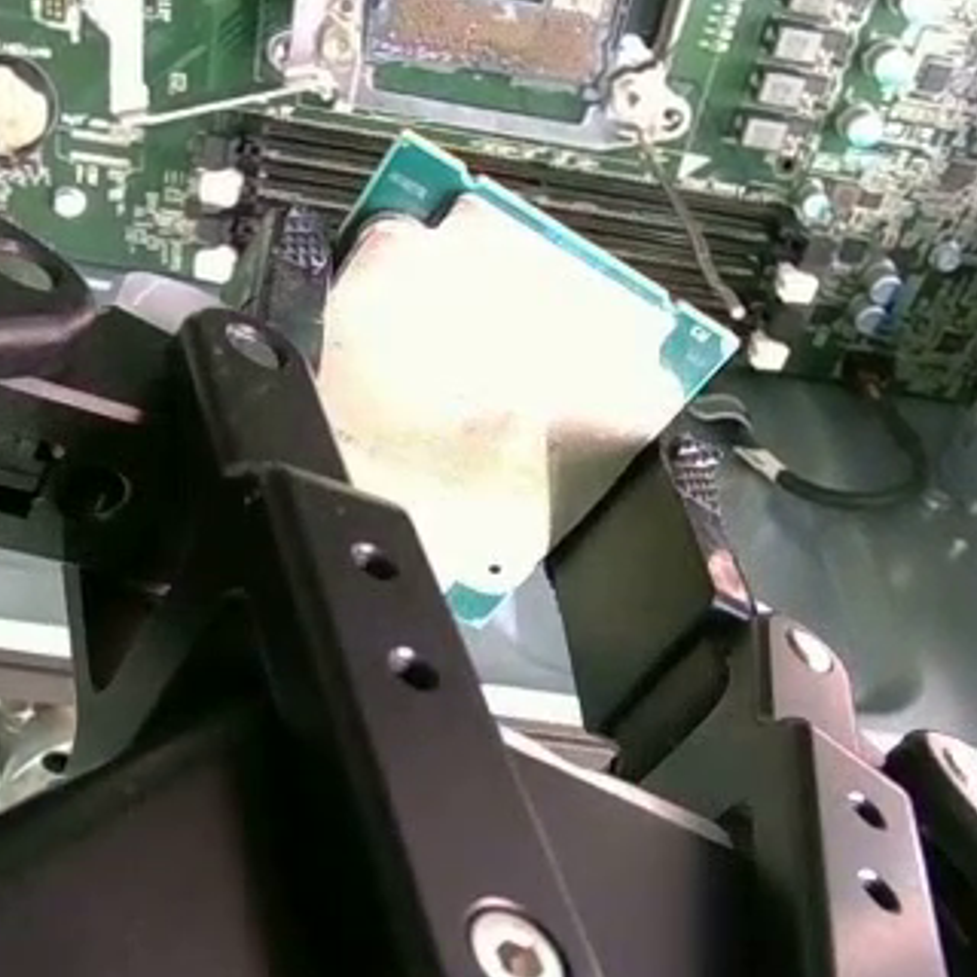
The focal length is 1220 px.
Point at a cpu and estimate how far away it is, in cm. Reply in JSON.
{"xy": [486, 404], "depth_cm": 14.9}
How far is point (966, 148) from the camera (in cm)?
29.6
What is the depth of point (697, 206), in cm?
30.7
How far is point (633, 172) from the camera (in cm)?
30.3
